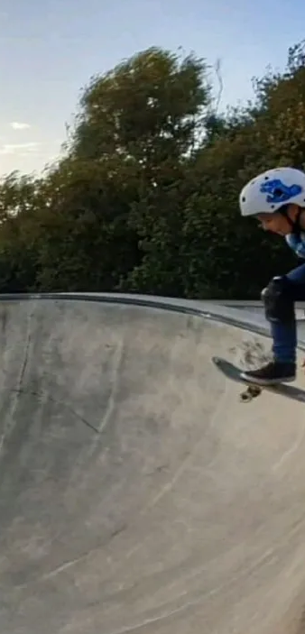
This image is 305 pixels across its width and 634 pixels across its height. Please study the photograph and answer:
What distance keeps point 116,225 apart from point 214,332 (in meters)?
16.2

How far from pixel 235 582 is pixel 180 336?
3.39 metres

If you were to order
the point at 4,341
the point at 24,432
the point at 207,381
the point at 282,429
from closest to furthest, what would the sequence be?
the point at 282,429 < the point at 207,381 < the point at 24,432 < the point at 4,341

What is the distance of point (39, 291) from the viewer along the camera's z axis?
23285mm

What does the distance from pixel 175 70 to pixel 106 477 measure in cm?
1940

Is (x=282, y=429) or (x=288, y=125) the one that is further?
(x=288, y=125)

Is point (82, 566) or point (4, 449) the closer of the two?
point (82, 566)

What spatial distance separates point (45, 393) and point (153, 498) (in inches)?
96.3

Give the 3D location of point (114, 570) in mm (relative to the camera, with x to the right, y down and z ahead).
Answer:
(-202, 1338, 4151)

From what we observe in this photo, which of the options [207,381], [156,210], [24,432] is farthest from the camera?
[156,210]

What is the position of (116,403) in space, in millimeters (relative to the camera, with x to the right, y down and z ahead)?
(-282, 685, 6208)

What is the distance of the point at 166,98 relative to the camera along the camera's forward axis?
2281 cm

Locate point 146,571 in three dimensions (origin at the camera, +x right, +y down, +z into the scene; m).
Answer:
(-0.03, 1.27, 3.92)

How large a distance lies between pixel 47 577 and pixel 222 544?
4.50 feet

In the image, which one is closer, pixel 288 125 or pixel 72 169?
pixel 288 125

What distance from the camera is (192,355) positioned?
5.97 metres

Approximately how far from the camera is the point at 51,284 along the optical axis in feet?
75.0

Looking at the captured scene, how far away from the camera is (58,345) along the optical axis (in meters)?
7.55

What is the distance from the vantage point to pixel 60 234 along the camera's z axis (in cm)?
2266

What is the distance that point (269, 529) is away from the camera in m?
3.25

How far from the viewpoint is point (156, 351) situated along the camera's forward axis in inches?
253

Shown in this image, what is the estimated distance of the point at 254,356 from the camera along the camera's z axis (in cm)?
518

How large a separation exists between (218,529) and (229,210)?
14.6m
